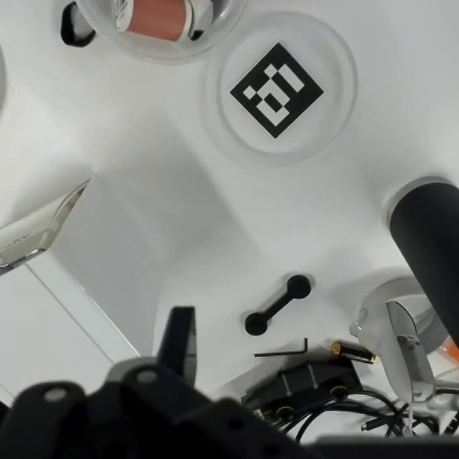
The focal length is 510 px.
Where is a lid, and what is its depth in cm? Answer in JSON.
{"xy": [280, 90], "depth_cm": 42.3}
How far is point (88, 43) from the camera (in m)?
0.40
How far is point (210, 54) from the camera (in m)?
0.41
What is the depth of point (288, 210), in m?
0.48
